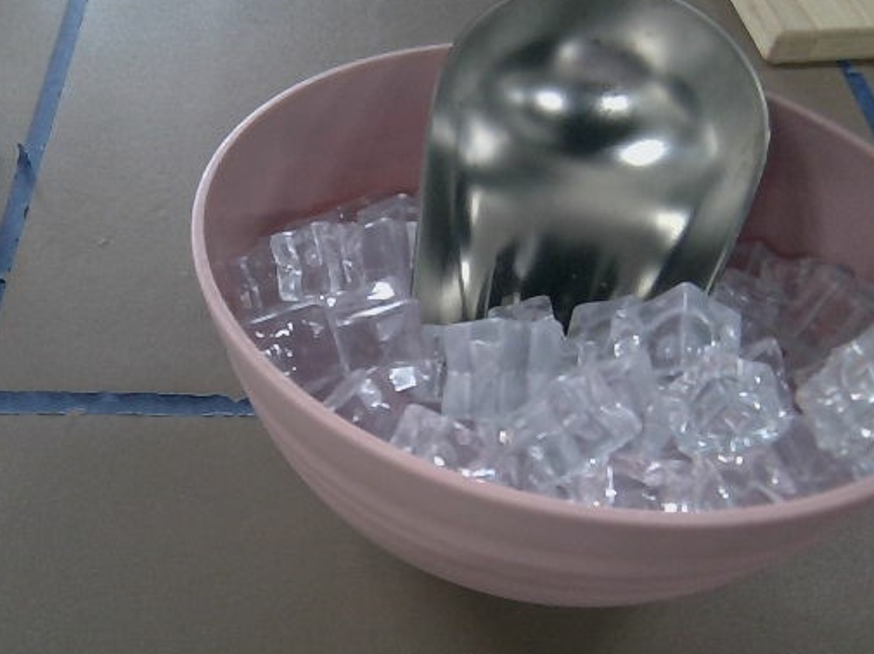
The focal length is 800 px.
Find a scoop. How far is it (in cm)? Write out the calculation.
Position in the image: (547, 173)
Opposite edges: (426, 155), (765, 155)
Size in the image = 765 - 426 = 339 px
True size ≈ 9.5 cm
Distance = focal length * true size / size in the image = 800 * 9.5 / 339 = 22.4 cm
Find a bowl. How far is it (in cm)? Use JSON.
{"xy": [340, 139], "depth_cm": 26.8}
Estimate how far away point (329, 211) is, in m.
0.277
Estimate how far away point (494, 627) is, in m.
0.259
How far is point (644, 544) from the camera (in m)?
0.159
